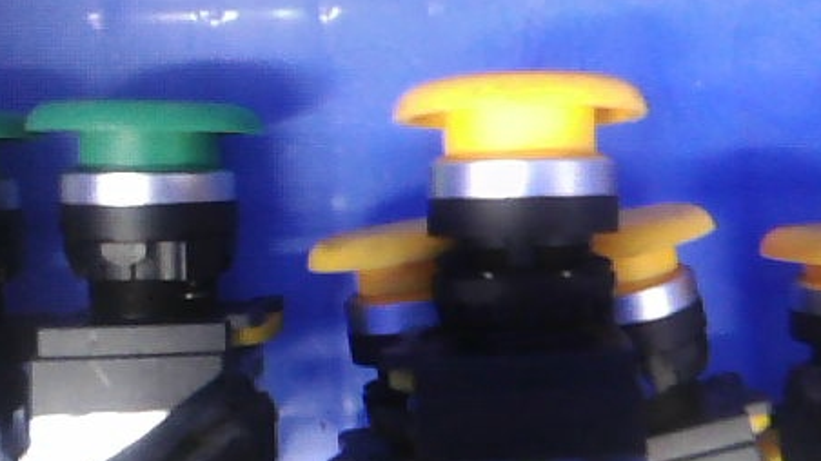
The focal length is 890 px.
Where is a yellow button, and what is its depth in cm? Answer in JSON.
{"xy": [529, 115], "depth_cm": 12.9}
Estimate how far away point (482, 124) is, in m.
0.130
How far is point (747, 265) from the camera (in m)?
0.185
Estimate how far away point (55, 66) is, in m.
0.181
